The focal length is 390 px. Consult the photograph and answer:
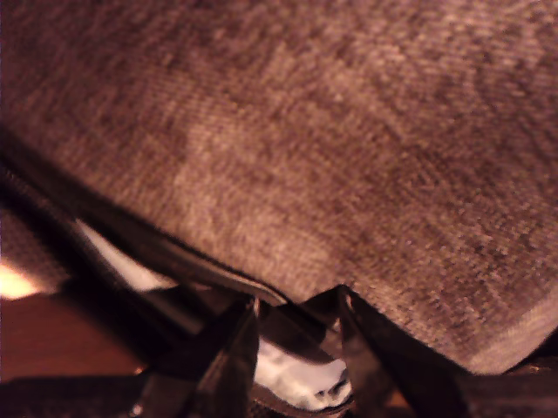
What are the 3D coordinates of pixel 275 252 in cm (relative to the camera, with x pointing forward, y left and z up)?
(13.0, 0.3, -1.3)

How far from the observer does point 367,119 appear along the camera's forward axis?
0.11 metres

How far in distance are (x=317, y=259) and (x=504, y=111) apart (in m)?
0.07

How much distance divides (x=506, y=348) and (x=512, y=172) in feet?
0.27

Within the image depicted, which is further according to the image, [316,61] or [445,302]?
[445,302]

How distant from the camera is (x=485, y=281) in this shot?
141 mm

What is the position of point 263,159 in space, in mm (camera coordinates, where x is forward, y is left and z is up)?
(119, 7, 16)

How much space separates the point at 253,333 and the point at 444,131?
8.2 cm

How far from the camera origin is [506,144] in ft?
0.39

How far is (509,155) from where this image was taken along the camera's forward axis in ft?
0.39

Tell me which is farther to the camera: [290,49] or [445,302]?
[445,302]

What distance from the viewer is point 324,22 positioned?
3.93 inches

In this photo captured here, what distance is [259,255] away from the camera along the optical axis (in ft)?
0.42

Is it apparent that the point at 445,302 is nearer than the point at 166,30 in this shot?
No

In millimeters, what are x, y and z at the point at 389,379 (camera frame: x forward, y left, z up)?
(82, -21, -34)

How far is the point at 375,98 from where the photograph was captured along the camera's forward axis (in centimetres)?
11.0

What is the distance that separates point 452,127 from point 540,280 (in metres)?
0.07

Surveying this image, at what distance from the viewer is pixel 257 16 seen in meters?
0.10

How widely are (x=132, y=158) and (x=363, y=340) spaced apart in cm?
8.1

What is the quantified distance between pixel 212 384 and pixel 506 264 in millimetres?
110

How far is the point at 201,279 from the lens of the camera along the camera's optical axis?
5.04 inches
